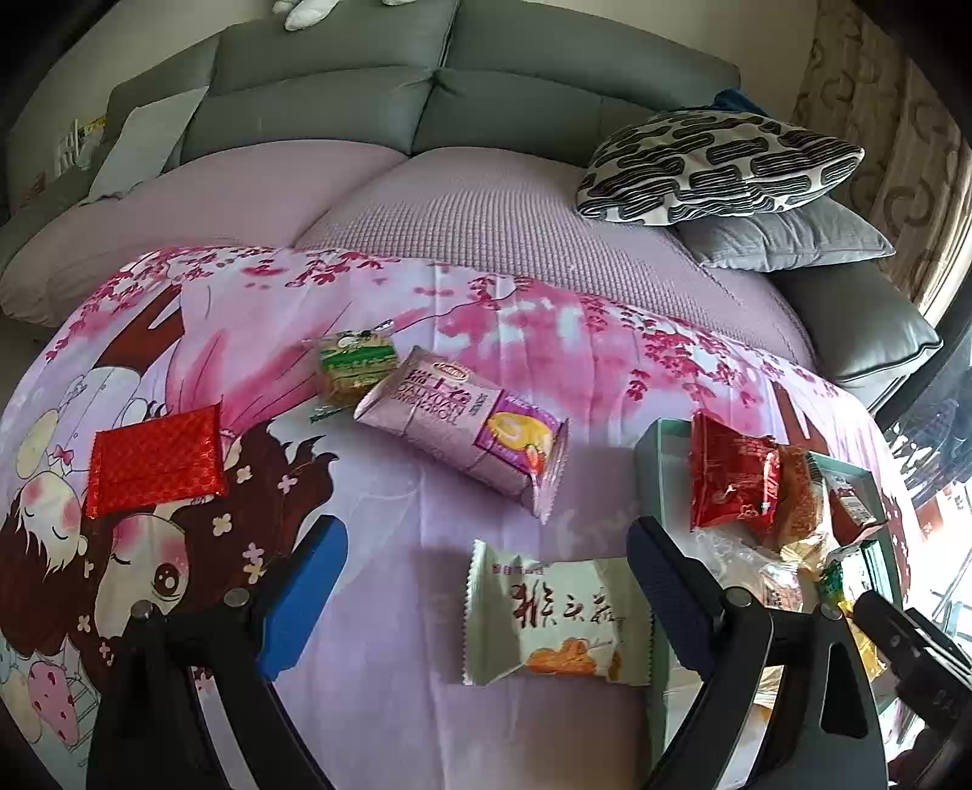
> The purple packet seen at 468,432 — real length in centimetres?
roughly 10.3 cm
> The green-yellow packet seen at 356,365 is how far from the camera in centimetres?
roughly 20.9 cm
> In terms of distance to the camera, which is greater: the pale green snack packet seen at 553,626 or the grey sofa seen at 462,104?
the grey sofa
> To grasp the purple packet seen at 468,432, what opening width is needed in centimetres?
roughly 4.8 cm
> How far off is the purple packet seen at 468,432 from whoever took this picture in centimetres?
roughly 17.3 cm
